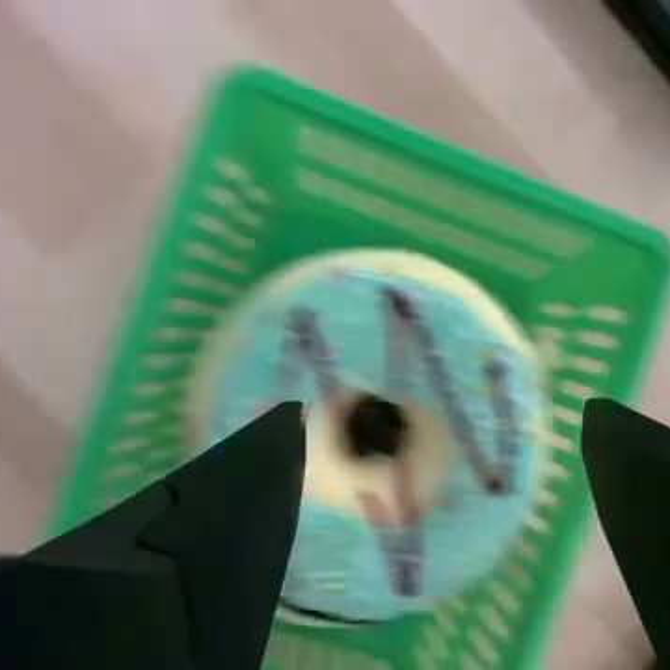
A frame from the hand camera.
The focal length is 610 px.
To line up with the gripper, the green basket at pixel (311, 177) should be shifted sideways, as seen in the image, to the right.
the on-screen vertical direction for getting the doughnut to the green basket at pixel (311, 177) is up
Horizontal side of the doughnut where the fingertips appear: right
